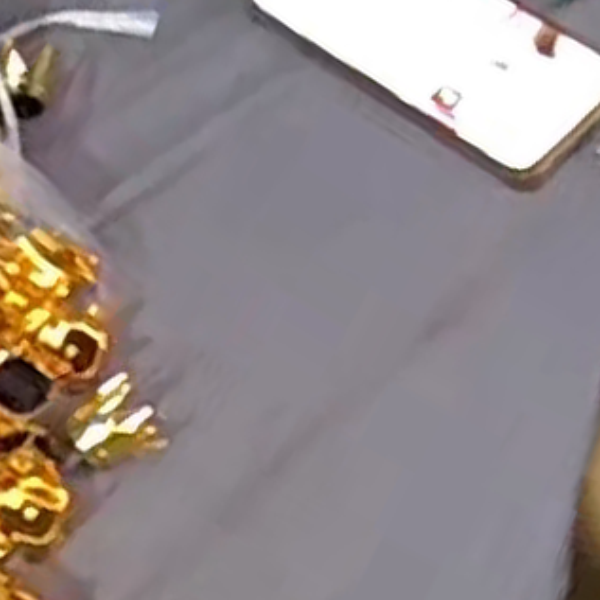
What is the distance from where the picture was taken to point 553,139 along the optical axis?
0.52 meters

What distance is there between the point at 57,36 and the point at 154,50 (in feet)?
0.14

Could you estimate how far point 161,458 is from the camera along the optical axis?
1.497ft

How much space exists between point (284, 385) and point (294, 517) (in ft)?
0.17

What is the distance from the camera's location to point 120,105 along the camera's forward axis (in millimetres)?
558

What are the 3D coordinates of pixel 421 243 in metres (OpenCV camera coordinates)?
(0.047, -0.022, 0.507)

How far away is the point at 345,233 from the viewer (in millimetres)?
514

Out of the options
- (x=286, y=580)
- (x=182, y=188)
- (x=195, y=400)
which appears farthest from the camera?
(x=182, y=188)

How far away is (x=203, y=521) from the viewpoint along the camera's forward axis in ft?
1.45

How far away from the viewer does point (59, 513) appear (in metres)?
0.44

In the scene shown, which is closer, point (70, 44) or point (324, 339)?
point (324, 339)

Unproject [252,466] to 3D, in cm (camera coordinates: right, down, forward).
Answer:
(-1.6, 5.8, 46.0)

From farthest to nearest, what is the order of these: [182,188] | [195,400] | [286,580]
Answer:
[182,188], [195,400], [286,580]

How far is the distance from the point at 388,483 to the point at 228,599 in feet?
0.23

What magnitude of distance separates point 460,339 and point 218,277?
0.10 metres

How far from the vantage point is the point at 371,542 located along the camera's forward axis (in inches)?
17.60

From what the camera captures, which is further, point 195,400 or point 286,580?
point 195,400

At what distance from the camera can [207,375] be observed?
18.97 inches

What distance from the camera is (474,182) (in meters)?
0.52

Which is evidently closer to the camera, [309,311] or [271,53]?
[309,311]

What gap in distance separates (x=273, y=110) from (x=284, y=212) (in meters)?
0.05

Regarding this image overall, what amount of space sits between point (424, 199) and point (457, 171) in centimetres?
1.9

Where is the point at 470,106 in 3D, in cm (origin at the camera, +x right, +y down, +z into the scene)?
(7.0, -8.0, 53.3)
